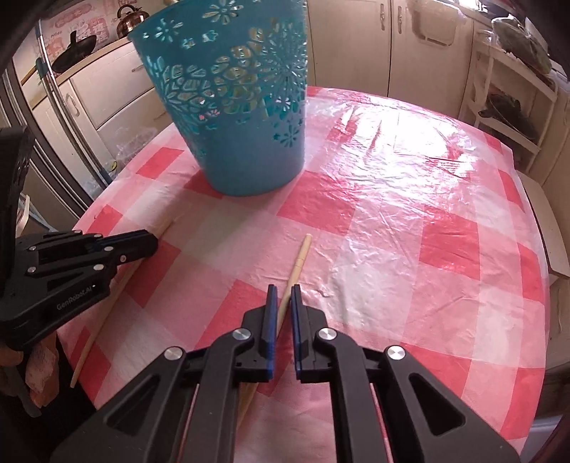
Operator: Which one's nearer, the spot at pixel [180, 268] or the spot at pixel [249, 205]? Return JSON.
Robot: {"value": "spot at pixel [180, 268]"}
Operator: Which one's nearer, the spot at pixel [384, 179] or the spot at pixel [291, 260]? Return JSON.
Robot: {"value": "spot at pixel [291, 260]"}
Operator: Which one's nearer, the spot at pixel [222, 82] or the spot at pixel [323, 129]? Return JSON.
Robot: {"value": "spot at pixel [222, 82]"}
Operator: Estimate, in the real 3D scene, the distance from the spot at pixel [291, 260] to the spot at pixel [180, 268]. In cm, please. No need to be exact. Return JSON.
Robot: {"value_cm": 8}
Operator: For this image, determine the depth of the spot at pixel [242, 253]. In cm, please. No need to be exact. Return JSON.
Robot: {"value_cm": 15}
Operator: how far away is the spot at pixel [222, 82] from the spot at pixel [384, 179]
In cm, please. No need to be exact. Return JSON.
Robot: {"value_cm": 15}
